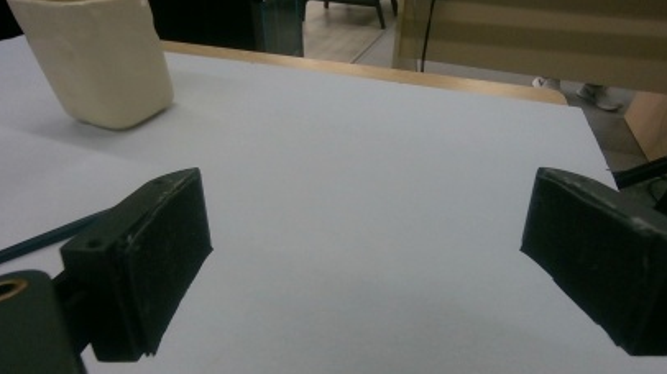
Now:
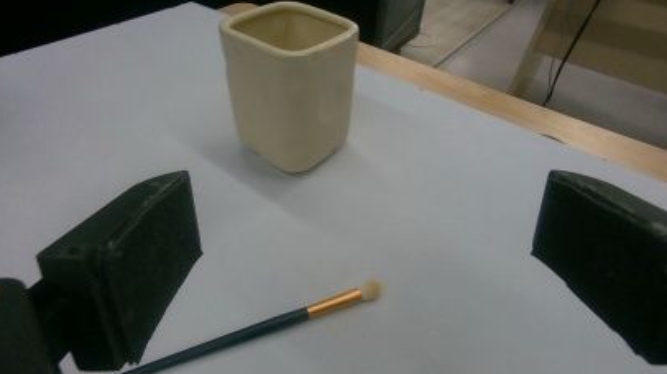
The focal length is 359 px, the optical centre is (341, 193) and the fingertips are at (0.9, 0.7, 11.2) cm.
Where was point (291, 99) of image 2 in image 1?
[87, 49]
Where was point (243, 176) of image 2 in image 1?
[71, 139]
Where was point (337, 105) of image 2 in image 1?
[146, 62]
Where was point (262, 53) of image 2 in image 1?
[45, 9]
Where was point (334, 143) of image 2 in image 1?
[158, 101]
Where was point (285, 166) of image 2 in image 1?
[109, 123]
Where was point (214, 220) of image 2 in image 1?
[34, 176]
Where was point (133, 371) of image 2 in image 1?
out of view
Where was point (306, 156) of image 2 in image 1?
[125, 107]
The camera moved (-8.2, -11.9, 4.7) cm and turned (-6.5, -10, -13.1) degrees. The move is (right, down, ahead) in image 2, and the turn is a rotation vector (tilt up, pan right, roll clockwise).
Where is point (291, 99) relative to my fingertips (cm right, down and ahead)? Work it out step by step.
Same point in image 1: (87, 49)
Lens distortion: small
Without the rotation = (87, 49) rotated by (6.5, 10, 13.1) degrees = (200, -30)
Parallax in y = -30 − 99 = -129 px
Pixels from centre = -30 − 193 = -223 px
Depth = (focal length × move down − pixels from centre × move ahead) / parallax = (359 × (-11.9) − (-223) × 4.7) / (-129) = (-4272.1 − (-1048.1)) / (-129) = -3224 / (-129) = 25.0 cm
Right of the camera = (x − centre x) × depth / focal length = (291 − 341) × 25.0 / 359 = -3.5 cm
Down from the camera = (y − centre y) × depth / focal length = (99 − 193) × 25.0 / 359 = -6.5 cm
From the fingertips = (right, down, depth) − fingertips = (-3.5, -6.5, 25.0) − (0.9, 0.7, 11.2) = (-4.4, -7.2, 13.8) cm
Would the fingertips close on that exact spot? no
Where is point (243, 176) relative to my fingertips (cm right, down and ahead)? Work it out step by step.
Same point in image 1: (71, 139)
Lens distortion: small
Without the rotation = (71, 139) rotated by (6.5, 10, 13.1) degrees = (173, 55)
Parallax in y = 55 − 176 = -121 px
Pixels from centre = 55 − 193 = -138 px
Depth = (focal length × move down − pixels from centre × move ahead) / parallax = (359 × (-11.9) − (-138) × 4.7) / (-121) = (-4272.1 − (-648.6)) / (-121) = -3623.5 / (-121) = 29.9 cm
Right of the camera = (x − centre x) × depth / focal length = (243 − 341) × 29.9 / 359 = -8.2 cm
Down from the camera = (y − centre y) × depth / focal length = (176 − 193) × 29.9 / 359 = -1.4 cm
From the fingertips = (right, down, depth) − fingertips = (-8.2, -1.4, 29.9) − (0.9, 0.7, 11.2) = (-9.1, -2.1, 18.7) cm
Would the fingertips close on that exact spot? no
